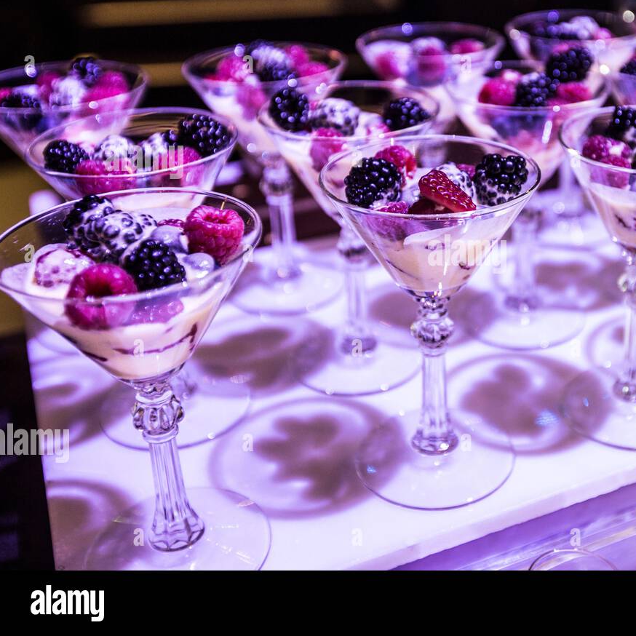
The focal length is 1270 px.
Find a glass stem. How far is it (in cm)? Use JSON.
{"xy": [167, 468], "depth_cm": 46.6}
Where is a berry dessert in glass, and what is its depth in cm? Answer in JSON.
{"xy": [433, 271], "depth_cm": 47.1}
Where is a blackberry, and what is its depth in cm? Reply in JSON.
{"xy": [153, 265], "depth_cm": 42.2}
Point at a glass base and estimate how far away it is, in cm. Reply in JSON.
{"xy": [208, 553], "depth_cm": 47.3}
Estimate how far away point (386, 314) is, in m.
0.623
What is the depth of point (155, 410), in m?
0.454
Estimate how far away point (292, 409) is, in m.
0.545
